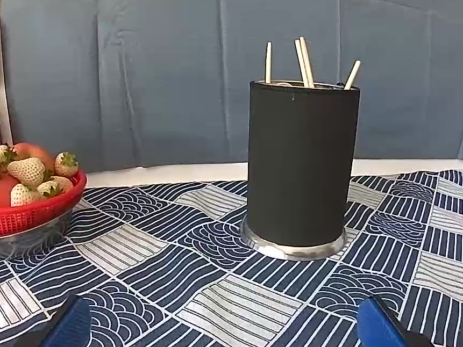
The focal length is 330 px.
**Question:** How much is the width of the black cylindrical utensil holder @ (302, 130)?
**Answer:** 9.9 centimetres

